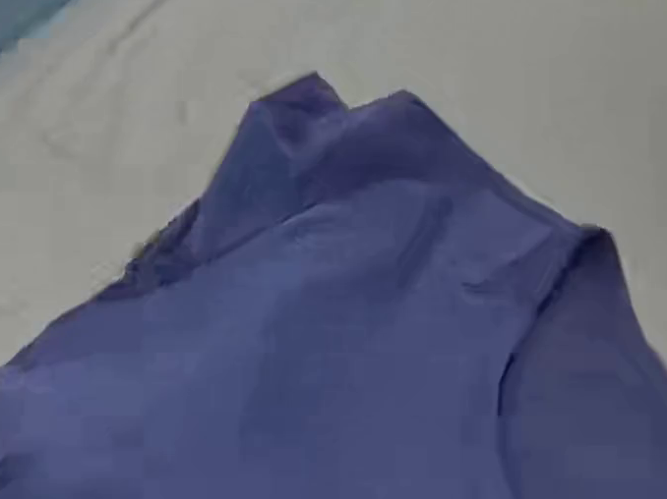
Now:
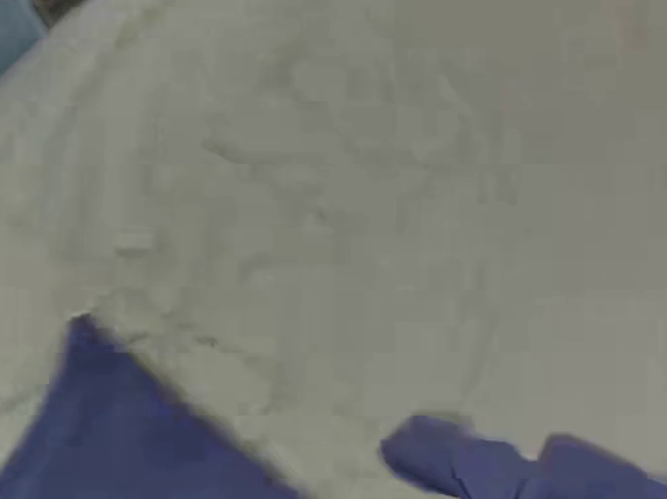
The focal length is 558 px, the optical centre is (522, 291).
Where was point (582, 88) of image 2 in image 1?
[631, 53]
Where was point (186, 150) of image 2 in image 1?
[224, 90]
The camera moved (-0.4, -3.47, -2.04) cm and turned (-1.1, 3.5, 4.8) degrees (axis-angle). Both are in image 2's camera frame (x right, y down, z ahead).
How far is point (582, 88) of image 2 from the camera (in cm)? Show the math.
In image 1: (631, 53)
Lens distortion: too large to triangulate
Depth by eye ≈ 40.8 cm
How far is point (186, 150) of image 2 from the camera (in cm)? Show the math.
In image 1: (224, 90)
Lens distortion: too large to triangulate
Depth by eye ≈ 40.2 cm
